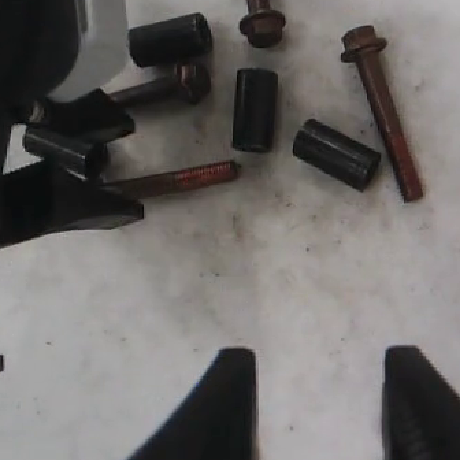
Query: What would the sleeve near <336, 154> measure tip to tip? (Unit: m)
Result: 0.04 m
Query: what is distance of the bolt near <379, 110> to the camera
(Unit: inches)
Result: 11 in
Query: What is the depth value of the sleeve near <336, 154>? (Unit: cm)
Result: 28 cm
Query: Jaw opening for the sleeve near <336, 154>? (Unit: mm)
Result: 17 mm
